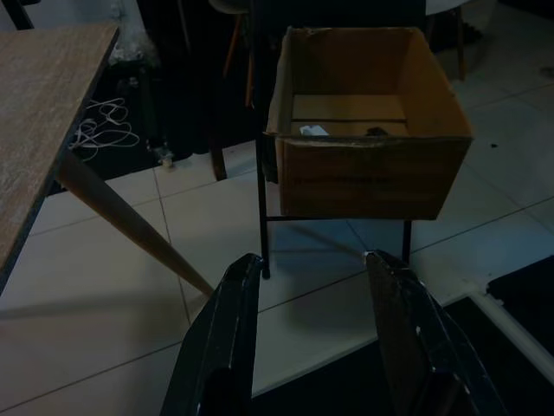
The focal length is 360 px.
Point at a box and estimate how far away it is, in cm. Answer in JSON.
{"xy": [368, 165], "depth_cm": 53.7}
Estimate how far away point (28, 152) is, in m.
0.294
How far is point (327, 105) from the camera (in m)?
0.890
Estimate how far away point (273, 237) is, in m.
1.084
